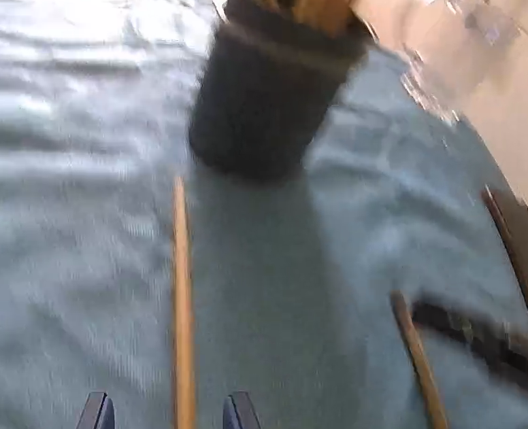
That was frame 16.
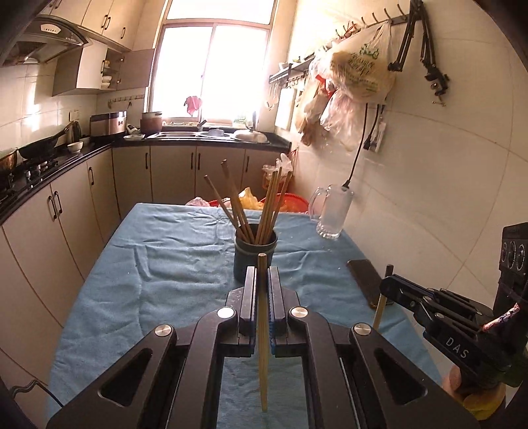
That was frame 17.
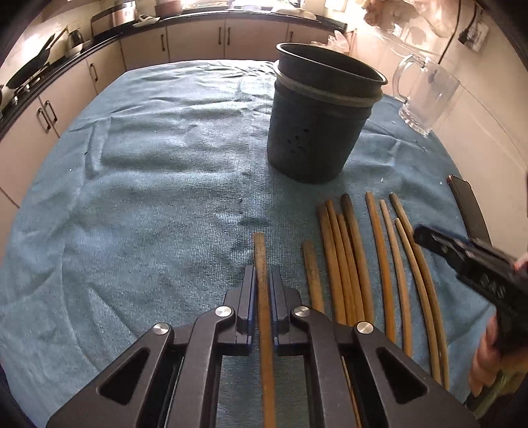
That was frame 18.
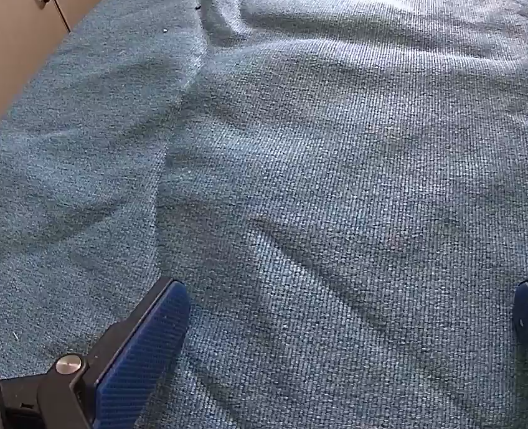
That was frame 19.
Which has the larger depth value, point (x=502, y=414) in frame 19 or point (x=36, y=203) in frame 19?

point (x=36, y=203) in frame 19

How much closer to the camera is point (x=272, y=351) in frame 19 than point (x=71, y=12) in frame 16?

20.0 cm

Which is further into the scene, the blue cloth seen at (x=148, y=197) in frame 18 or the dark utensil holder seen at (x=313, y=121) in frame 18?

the blue cloth

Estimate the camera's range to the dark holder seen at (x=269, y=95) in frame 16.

20.2 cm

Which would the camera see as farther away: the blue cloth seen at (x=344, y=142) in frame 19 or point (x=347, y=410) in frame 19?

the blue cloth seen at (x=344, y=142) in frame 19

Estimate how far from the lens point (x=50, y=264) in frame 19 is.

14.2 cm

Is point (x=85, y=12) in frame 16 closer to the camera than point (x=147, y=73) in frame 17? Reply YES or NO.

YES

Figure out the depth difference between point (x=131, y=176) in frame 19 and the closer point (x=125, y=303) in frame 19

2.9 cm

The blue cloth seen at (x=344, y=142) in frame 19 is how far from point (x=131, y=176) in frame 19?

9.0 cm

